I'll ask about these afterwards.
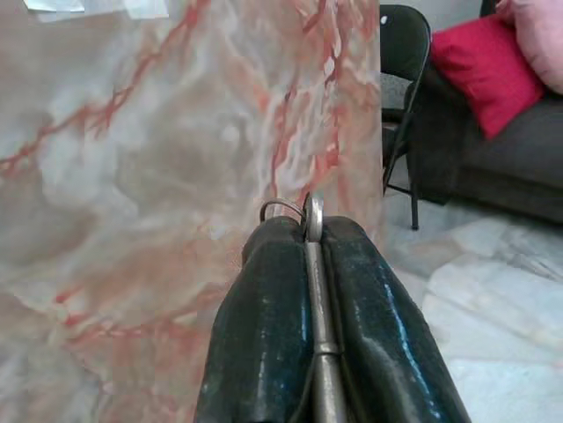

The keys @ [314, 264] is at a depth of 7.3 centimeters.
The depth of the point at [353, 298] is 6.2 centimeters.
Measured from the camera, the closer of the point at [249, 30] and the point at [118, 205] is the point at [118, 205].
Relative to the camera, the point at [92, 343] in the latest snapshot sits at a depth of 29.5 centimeters.
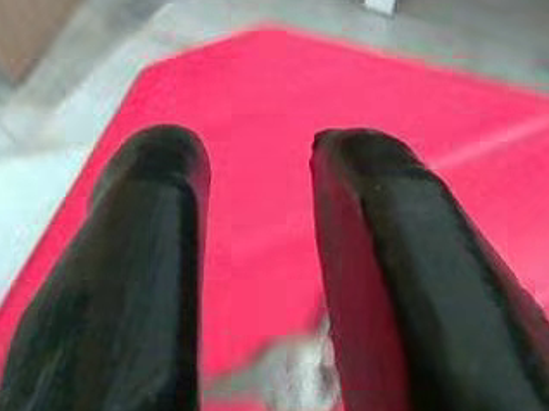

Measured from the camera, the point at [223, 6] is 86.1 centimeters away.
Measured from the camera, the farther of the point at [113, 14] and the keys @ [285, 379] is the point at [113, 14].
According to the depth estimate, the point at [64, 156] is 75.1 centimeters from the camera.
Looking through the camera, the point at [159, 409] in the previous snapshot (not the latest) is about 37.2 centimeters away.
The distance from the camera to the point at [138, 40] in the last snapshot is 83.3 centimeters.
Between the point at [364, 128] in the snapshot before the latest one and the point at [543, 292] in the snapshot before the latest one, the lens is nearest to the point at [364, 128] in the snapshot before the latest one.
